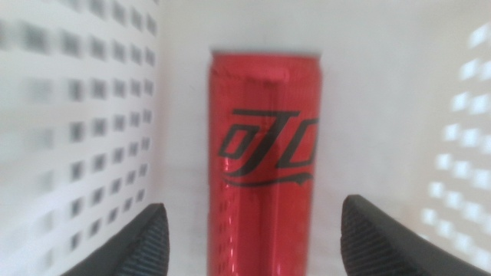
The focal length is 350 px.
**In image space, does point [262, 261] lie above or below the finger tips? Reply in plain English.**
In the image, point [262, 261] is below the finger tips.

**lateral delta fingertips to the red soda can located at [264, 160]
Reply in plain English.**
Just about 0.5 centimeters right.

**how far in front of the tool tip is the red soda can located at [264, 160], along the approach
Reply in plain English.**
Approximately 4.8 centimeters.

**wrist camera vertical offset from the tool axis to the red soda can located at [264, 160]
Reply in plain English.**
Around 0.3 centimeters up, I think.

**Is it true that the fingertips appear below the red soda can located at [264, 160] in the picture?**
Yes.

